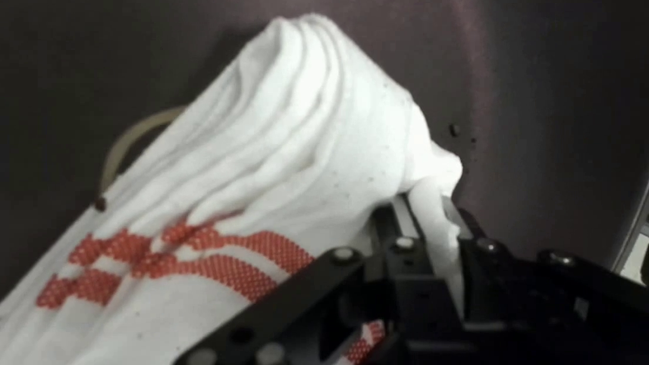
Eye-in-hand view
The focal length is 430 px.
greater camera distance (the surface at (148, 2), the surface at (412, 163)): The surface at (412, 163)
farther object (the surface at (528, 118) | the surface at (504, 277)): The surface at (528, 118)
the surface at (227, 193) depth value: 5.5 inches
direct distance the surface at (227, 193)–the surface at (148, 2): 2.3 inches
